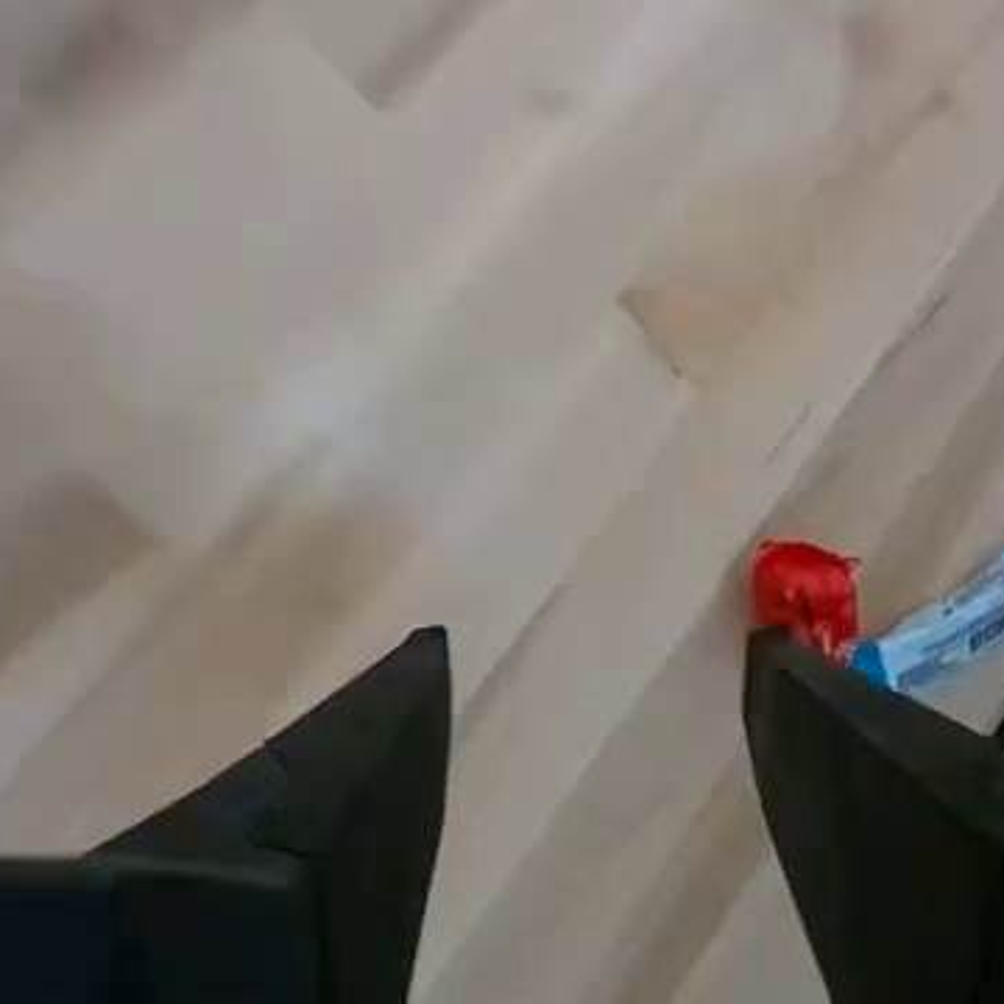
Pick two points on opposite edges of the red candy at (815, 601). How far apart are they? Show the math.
Physical span ≈ 3.3 cm
Opposite edges: (754, 601), (857, 601)
Span in the image = 857 − 754 = 103 px
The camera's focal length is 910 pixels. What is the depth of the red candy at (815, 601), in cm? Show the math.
Distance from the camera = focal length × physical span / span in the image = 910 × 3.3 / 103 = 29.2 cm
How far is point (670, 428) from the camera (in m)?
0.29
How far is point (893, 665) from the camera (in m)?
0.32
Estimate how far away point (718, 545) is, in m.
0.30
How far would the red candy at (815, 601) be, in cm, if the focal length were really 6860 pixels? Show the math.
Distance from the camera = focal length × physical span / span in the image = 6860 × 3.3 / 103 = 219.8 cm
